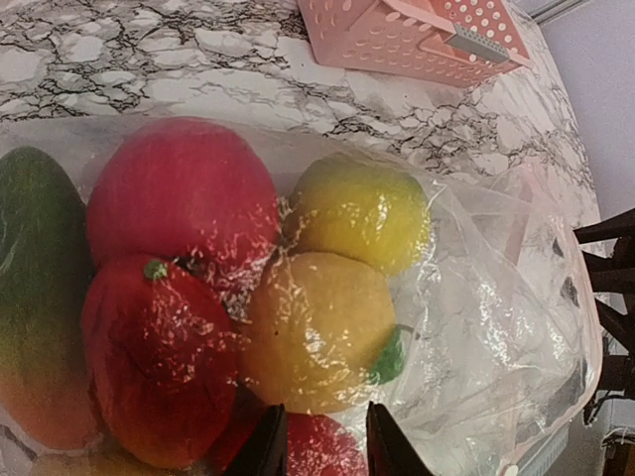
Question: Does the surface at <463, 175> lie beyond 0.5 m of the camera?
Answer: no

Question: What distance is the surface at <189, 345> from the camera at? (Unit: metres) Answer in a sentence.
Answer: Its depth is about 0.085 m.

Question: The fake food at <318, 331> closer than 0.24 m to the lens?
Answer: yes

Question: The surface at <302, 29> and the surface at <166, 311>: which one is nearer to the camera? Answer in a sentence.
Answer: The surface at <166, 311> is closer to the camera.

